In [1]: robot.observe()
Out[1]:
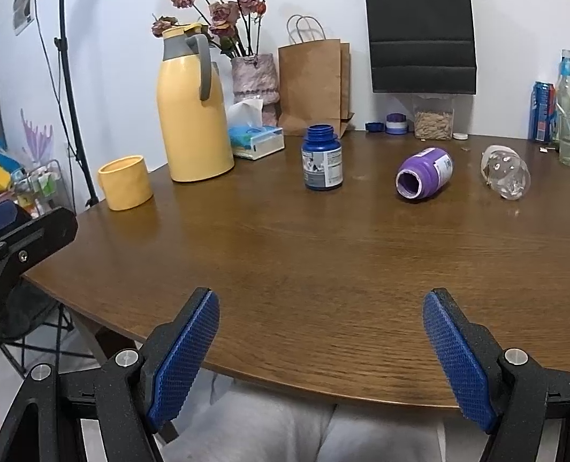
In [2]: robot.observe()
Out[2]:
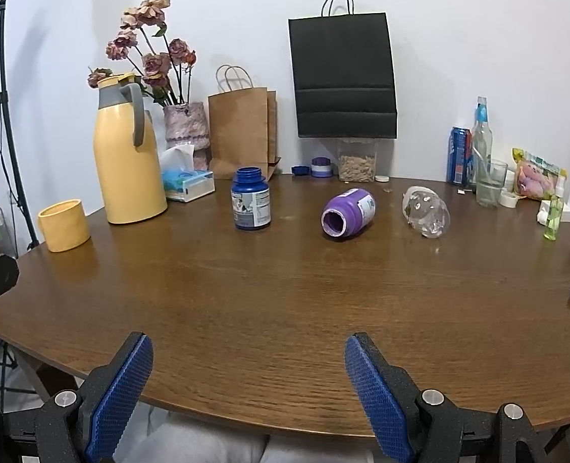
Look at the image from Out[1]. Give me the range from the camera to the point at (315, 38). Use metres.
~0.803 m

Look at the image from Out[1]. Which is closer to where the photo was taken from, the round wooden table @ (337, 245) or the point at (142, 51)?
the round wooden table @ (337, 245)

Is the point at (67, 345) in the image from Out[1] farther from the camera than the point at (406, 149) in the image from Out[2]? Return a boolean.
true

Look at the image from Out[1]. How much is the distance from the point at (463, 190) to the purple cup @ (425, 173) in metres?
~0.103 m

